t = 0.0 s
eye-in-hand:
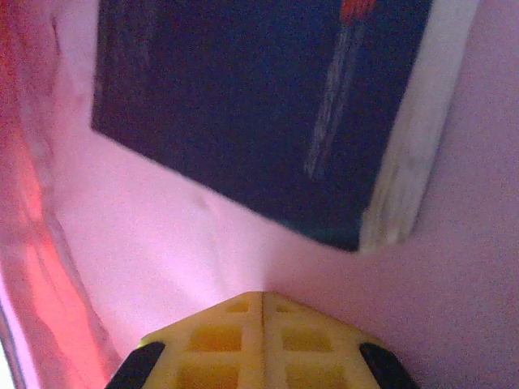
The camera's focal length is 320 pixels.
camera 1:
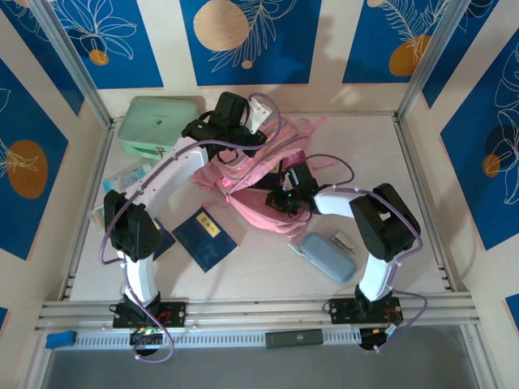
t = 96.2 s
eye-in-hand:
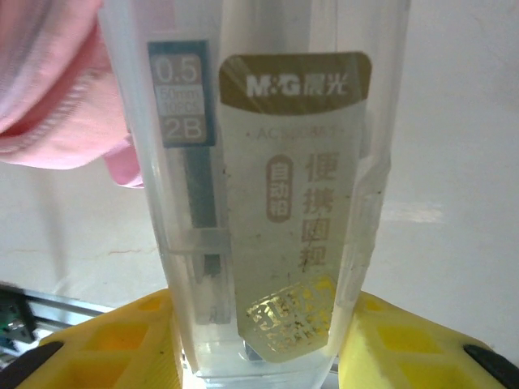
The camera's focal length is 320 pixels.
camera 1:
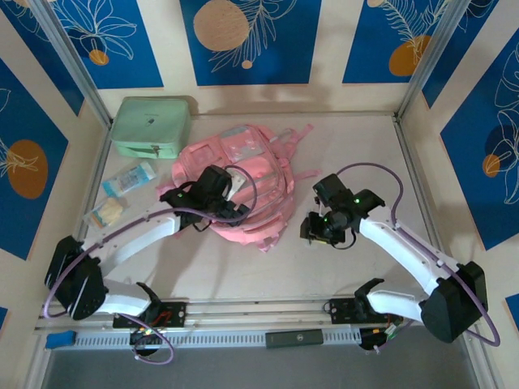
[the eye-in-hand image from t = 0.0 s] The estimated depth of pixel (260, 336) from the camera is 3 in.
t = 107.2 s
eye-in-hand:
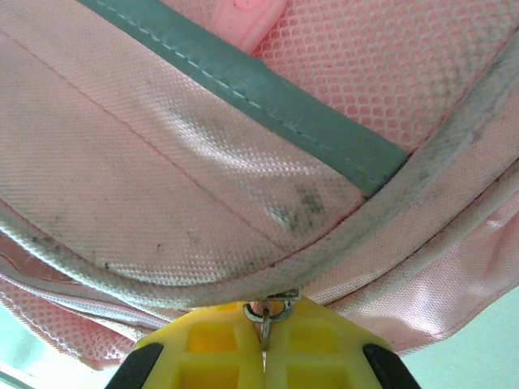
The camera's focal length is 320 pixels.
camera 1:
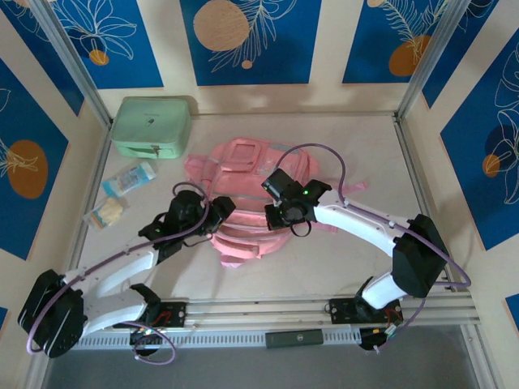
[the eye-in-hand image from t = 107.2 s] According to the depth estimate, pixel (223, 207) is 3 in from the camera.
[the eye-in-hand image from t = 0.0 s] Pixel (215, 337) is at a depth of 3 in.
